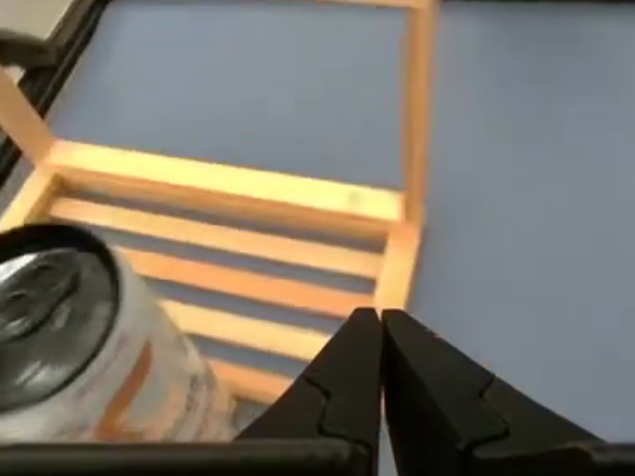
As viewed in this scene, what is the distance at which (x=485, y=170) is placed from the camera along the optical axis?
348 millimetres

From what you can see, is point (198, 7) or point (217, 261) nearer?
point (217, 261)

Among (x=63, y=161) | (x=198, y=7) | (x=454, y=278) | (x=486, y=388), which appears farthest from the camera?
(x=198, y=7)

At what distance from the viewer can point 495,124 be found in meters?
0.367

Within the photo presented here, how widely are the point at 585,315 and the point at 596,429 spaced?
0.195ft

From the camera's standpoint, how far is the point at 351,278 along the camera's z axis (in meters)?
0.312

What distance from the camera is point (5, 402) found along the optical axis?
5.21 inches

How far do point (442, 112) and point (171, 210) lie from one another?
19.4cm

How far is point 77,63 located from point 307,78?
195 millimetres

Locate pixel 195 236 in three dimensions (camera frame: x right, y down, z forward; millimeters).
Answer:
(-75, -1, 338)

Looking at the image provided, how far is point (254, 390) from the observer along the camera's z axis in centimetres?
28.2

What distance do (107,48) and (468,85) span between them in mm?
295

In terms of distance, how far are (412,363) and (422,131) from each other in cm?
18.0

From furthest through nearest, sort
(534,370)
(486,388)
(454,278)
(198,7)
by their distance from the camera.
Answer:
(198,7) → (454,278) → (534,370) → (486,388)

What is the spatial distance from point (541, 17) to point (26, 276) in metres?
0.412

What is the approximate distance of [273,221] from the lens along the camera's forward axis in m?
0.337

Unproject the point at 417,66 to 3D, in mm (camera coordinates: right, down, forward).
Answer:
(39, -67, 212)

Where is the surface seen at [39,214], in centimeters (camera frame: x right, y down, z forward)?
(-17.9, -1.5, 35.4)

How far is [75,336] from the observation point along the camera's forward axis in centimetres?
14.0

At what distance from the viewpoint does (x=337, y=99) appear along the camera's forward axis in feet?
1.304

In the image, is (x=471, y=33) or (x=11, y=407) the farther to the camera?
(x=471, y=33)

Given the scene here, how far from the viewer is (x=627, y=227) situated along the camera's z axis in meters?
0.313

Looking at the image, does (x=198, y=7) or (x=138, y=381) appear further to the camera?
(x=198, y=7)
